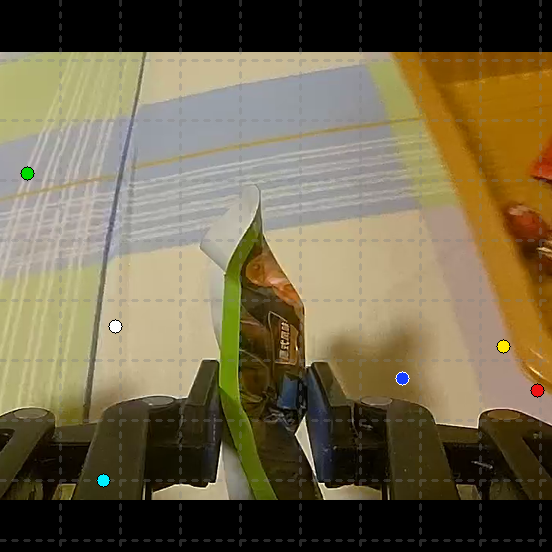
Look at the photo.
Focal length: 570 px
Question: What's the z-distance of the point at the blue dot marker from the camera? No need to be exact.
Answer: Maybe 24 centimeters.

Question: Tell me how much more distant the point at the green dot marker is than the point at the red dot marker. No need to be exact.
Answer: 17 centimeters behind.

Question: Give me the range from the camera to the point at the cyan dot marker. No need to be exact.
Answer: It's roughly 7 centimeters from the lens.

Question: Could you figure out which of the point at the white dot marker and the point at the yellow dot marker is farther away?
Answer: Farther: the point at the white dot marker

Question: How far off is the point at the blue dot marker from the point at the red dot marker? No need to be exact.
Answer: About 6 centimeters.

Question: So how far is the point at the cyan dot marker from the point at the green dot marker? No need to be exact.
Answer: About 37 centimeters, straight-line.

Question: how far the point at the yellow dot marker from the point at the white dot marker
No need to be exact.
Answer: roughly 19 centimeters

